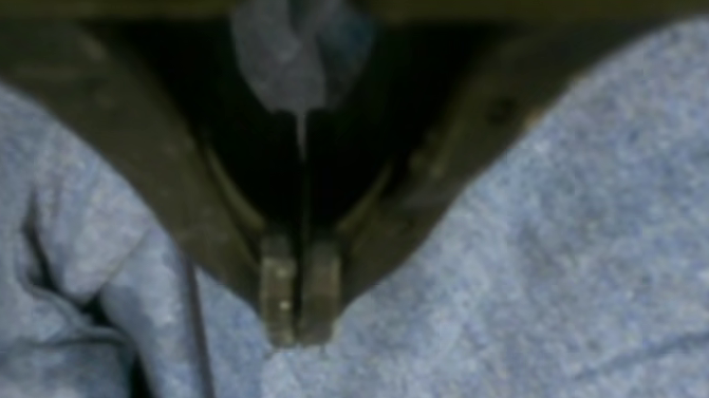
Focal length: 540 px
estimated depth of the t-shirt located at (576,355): 12.6 centimeters
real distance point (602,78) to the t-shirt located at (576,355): 6.0 centimeters
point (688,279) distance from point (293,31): 10.3 centimeters
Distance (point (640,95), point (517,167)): 2.5 centimeters
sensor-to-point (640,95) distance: 12.1 centimeters
